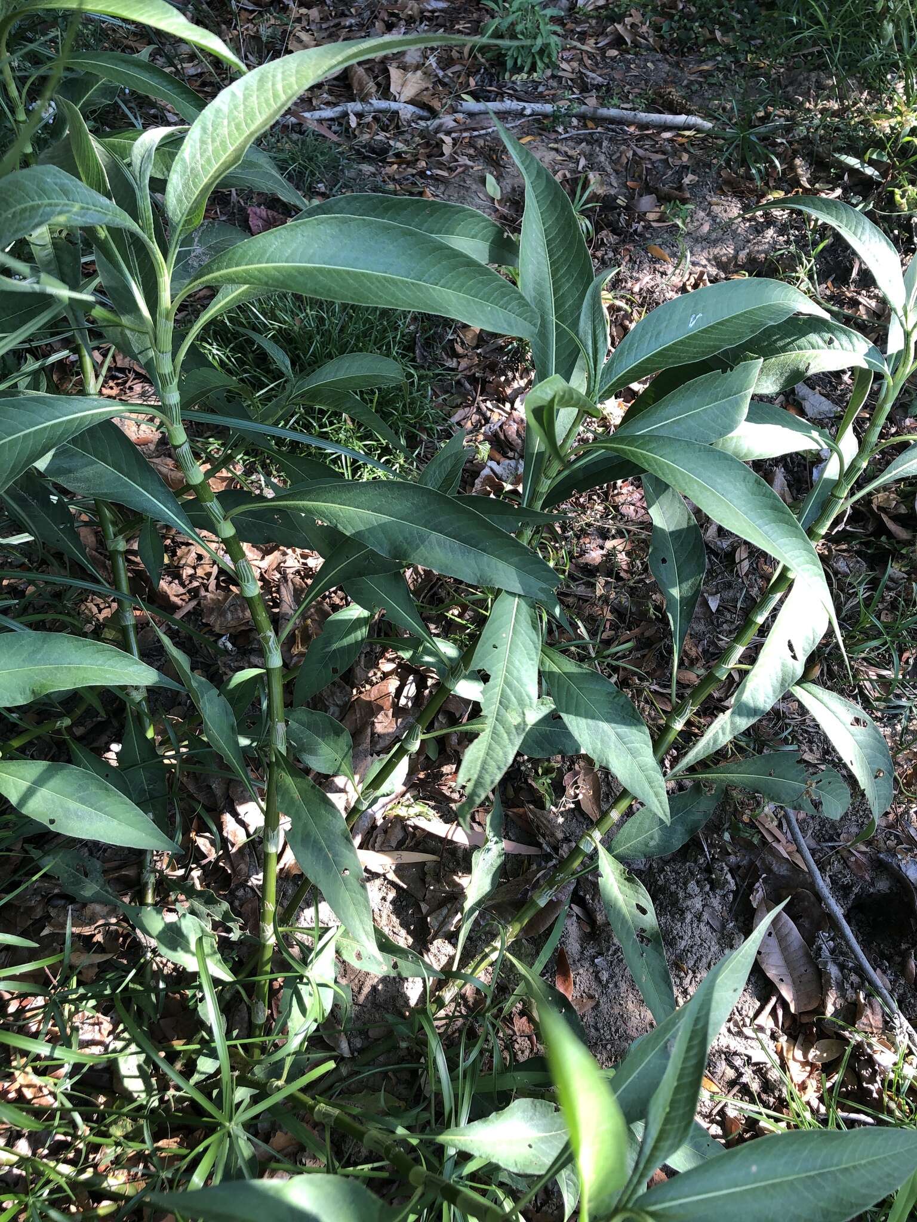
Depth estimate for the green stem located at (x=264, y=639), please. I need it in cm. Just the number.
71.0
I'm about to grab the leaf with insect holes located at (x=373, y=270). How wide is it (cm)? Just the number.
4.7
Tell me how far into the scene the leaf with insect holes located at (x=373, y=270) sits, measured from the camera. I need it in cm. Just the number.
57.3
